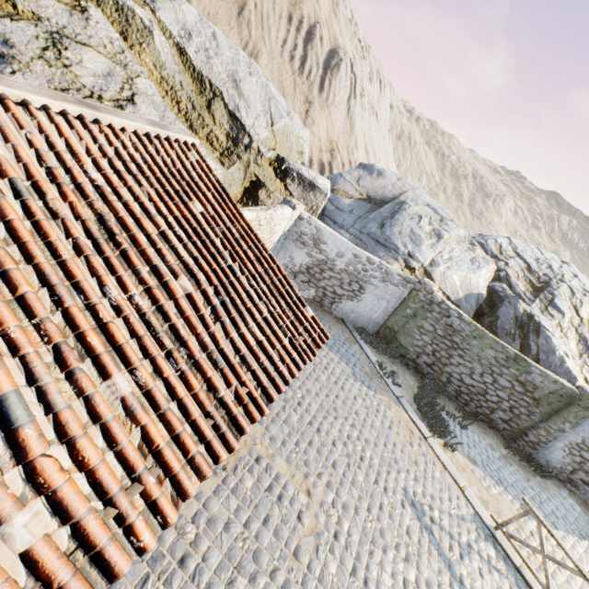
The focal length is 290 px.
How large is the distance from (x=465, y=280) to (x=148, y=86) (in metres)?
13.9

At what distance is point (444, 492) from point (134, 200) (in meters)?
9.62

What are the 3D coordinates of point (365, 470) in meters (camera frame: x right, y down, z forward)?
(1.72, 4.25, 7.10)

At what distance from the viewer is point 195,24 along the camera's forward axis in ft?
34.6

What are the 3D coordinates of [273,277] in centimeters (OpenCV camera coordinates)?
(-33, -27, 473)

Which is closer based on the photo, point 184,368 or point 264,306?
point 184,368

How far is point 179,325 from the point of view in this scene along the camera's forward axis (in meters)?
2.99

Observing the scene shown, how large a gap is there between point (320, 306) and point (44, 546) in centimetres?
1131

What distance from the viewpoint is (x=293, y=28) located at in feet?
103

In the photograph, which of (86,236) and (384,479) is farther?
(384,479)

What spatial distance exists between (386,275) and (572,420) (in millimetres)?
7856

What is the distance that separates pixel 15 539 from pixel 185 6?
48.4 ft

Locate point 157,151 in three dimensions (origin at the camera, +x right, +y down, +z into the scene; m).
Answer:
(-2.02, -2.11, 4.35)

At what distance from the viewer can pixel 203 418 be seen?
271cm

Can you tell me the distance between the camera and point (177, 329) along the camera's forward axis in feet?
9.71

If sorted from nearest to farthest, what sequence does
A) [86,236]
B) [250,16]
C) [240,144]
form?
[86,236], [240,144], [250,16]

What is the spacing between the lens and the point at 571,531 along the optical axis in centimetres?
891

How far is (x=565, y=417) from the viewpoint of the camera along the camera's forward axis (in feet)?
33.0

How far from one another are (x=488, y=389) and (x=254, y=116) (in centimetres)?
1364

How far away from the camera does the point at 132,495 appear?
2047 mm

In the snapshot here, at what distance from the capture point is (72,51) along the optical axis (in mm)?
7605

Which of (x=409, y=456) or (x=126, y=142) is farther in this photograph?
(x=409, y=456)

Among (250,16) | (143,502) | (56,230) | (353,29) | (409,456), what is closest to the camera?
(143,502)
